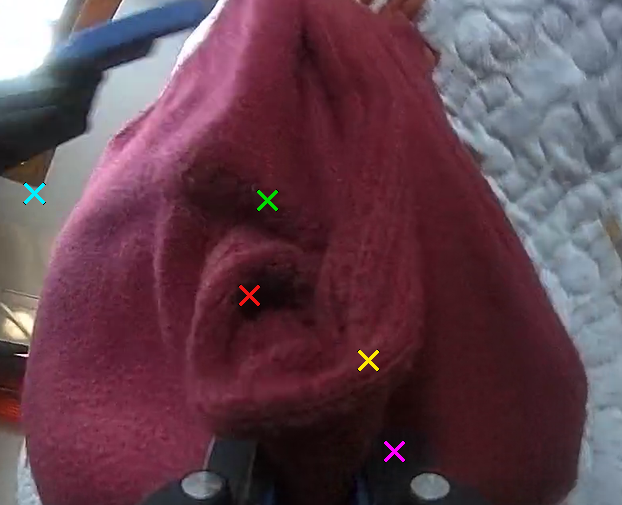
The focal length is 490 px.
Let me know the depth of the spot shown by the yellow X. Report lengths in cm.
Its depth is about 8.2 cm.
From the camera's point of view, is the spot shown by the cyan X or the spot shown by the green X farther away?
It would be the spot shown by the cyan X.
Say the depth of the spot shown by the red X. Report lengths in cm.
About 9.1 cm.
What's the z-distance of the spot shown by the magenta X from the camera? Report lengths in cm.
The camera is 8.7 cm from the spot shown by the magenta X.
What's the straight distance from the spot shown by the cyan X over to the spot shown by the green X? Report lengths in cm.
Straight line: 265.0 cm.
